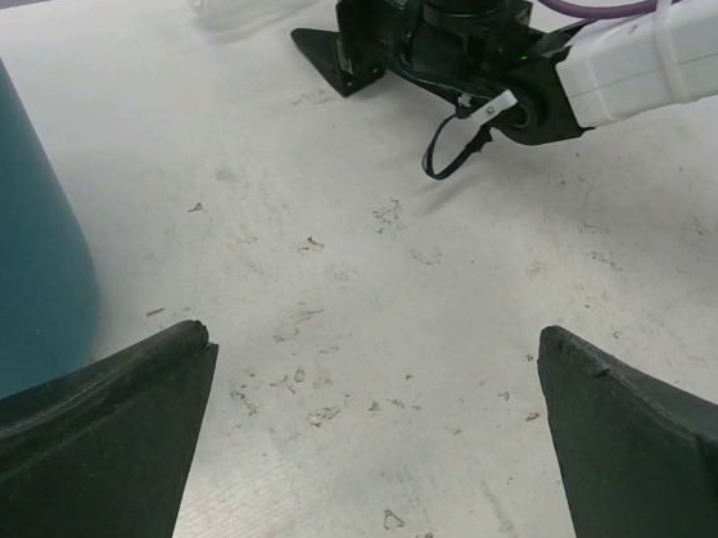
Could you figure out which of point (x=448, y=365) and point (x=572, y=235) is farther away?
point (x=572, y=235)
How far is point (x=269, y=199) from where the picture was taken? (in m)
0.457
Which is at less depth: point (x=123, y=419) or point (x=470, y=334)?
point (x=123, y=419)
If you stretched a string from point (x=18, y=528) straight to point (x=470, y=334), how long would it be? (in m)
0.363
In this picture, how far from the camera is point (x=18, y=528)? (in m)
0.076
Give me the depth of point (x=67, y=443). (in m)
0.086
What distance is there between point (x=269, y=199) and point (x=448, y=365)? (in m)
0.195
